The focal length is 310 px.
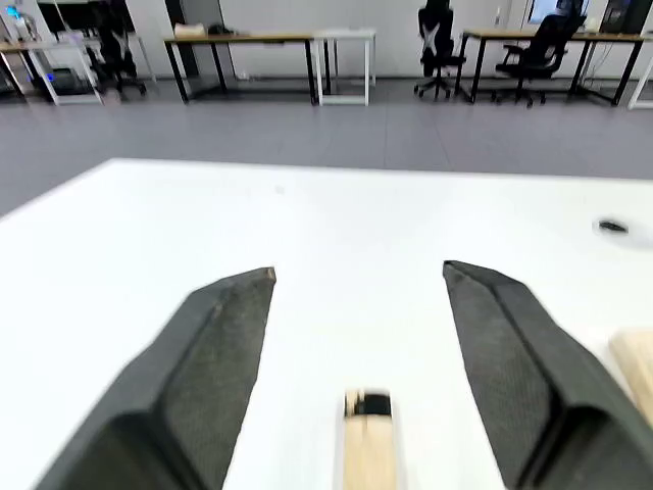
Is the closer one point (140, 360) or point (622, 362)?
point (140, 360)

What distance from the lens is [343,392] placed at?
0.20m

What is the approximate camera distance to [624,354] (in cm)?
21.6

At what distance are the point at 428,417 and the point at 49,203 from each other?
0.53 metres

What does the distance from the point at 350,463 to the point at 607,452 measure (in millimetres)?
146

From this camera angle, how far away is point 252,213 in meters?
0.39

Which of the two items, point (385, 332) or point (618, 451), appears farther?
point (385, 332)

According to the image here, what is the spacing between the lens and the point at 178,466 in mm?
53

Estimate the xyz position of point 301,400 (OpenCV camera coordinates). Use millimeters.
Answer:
(-27, 89, 197)

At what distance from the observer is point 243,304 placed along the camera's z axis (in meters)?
0.08

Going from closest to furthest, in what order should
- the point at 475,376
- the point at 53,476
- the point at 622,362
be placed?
the point at 53,476 → the point at 475,376 → the point at 622,362

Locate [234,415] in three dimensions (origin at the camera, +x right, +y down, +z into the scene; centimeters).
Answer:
(-2.5, 3.5, 7.0)

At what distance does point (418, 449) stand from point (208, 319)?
160 mm

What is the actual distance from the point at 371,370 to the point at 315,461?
0.07 meters

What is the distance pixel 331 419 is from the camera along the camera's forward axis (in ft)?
0.61

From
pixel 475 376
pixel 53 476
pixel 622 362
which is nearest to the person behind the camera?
pixel 53 476

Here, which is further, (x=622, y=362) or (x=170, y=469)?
(x=622, y=362)

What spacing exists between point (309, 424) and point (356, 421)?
0.095 feet

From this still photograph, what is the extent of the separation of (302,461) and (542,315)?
15.9 centimetres

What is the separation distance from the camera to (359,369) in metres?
0.21

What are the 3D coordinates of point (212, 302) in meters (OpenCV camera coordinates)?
(-0.028, 0.009, 0.067)

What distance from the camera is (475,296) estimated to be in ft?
0.24

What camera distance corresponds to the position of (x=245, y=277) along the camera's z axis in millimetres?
85
